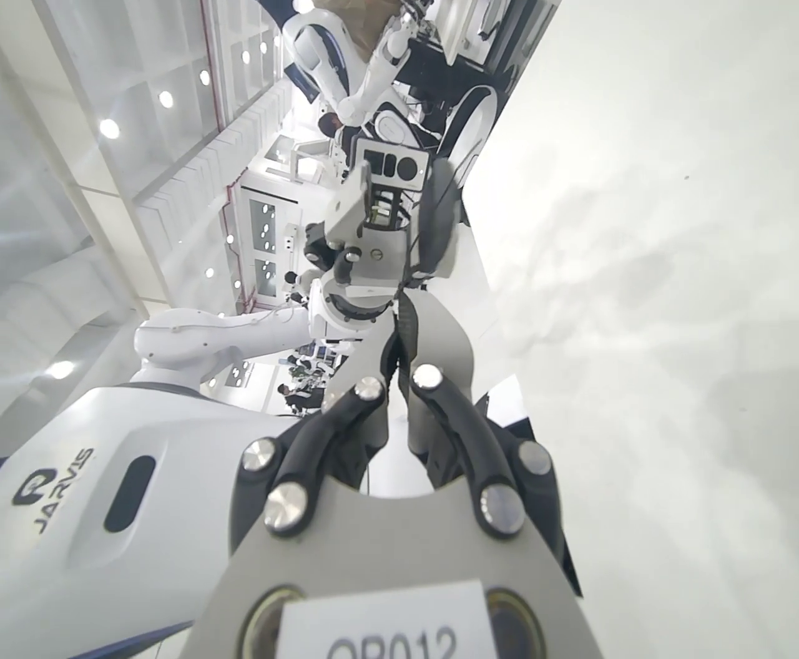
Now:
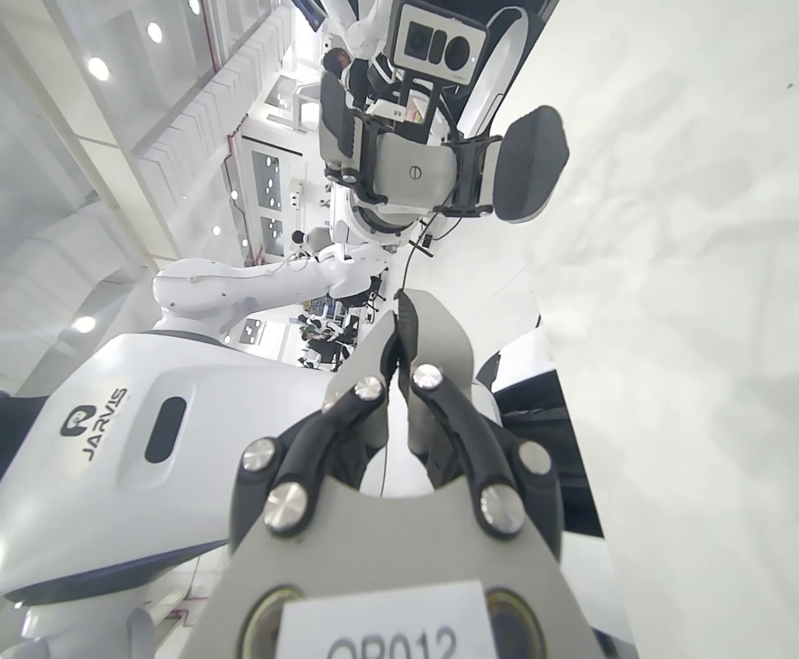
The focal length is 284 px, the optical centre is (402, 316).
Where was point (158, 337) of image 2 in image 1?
[134, 391]
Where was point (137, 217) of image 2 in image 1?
[130, 261]
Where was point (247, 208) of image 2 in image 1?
[242, 251]
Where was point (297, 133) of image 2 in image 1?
[293, 183]
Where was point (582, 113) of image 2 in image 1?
[536, 185]
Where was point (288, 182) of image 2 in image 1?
[283, 227]
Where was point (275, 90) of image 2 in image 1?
[274, 147]
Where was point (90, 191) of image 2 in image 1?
[85, 236]
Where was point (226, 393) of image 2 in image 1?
[199, 450]
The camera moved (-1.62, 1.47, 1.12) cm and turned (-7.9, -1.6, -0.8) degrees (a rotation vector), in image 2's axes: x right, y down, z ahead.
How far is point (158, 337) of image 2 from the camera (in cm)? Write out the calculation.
Same point in image 1: (134, 391)
Lens distortion: too large to triangulate
Depth by eye ≈ 38.5 cm
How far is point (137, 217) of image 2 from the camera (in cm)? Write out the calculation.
Same point in image 1: (130, 261)
Lens distortion: too large to triangulate
Depth by eye ≈ 420.8 cm
